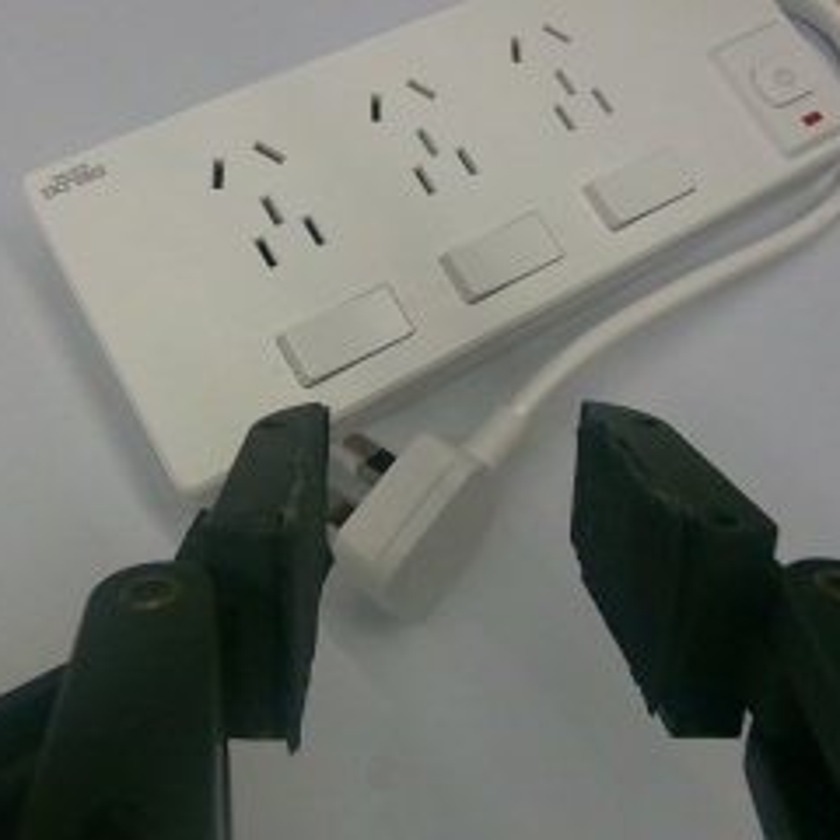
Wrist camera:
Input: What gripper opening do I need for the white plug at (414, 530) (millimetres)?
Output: ~35 millimetres.
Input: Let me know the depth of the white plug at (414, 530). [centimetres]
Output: ~15.3 centimetres.
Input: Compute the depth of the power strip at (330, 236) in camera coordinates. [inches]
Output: ~7.0 inches.
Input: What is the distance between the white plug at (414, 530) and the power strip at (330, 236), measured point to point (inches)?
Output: ~2.9 inches.
